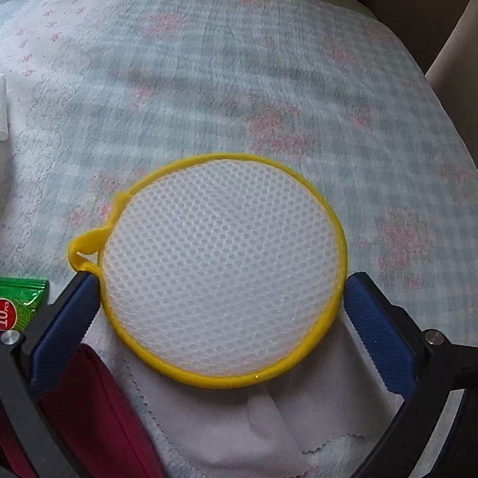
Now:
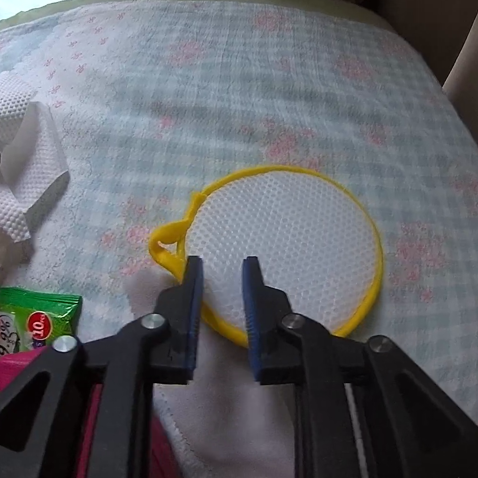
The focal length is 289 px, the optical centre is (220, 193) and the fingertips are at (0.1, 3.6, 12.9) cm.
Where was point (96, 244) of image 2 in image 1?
[64, 222]
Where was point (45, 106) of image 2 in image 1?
[15, 75]
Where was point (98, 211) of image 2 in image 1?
[67, 186]
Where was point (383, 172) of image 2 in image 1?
[370, 155]
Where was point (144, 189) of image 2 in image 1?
[117, 161]
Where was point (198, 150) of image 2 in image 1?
[177, 122]
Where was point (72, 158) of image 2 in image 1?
[40, 128]
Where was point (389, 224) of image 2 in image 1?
[376, 208]
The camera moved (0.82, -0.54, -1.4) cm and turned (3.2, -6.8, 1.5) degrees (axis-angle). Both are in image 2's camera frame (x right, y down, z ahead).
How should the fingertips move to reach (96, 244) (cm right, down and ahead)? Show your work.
In image 1: (64, 222)
Lens distortion: too large to triangulate
Estimated depth ≈ 16.5 cm
Right of the camera ≈ -7.6 cm
Down from the camera ≈ 3.1 cm
Offset = (right, down, depth) − fingertips = (-7.6, 3.1, 16.5) − (0.1, 3.6, 12.9) = (-7.7, -0.5, 3.6) cm
Between the fingers? no
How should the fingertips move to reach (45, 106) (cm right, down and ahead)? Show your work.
In image 1: (15, 75)
Lens distortion: too large to triangulate
Estimated depth ≈ 22.5 cm
Right of the camera ≈ -16.4 cm
Down from the camera ≈ -8.2 cm
Offset = (right, down, depth) − fingertips = (-16.4, -8.2, 22.5) − (0.1, 3.6, 12.9) = (-16.5, -11.8, 9.6) cm
Between the fingers? no
